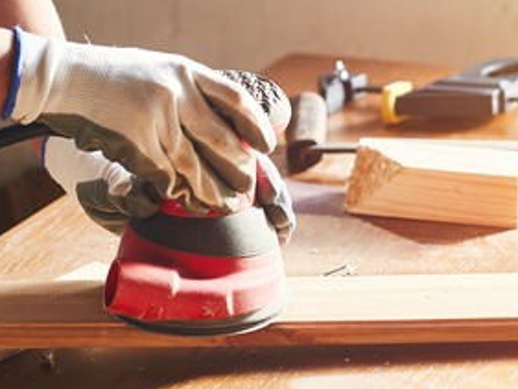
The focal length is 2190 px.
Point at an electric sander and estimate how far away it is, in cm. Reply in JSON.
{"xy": [203, 259], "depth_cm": 154.6}
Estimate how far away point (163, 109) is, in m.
1.533
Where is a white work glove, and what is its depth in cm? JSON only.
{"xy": [146, 117], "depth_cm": 153.0}
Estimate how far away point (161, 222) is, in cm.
155.8
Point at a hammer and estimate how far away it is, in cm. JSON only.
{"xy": [316, 137], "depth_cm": 199.5}
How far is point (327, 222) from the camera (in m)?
1.834
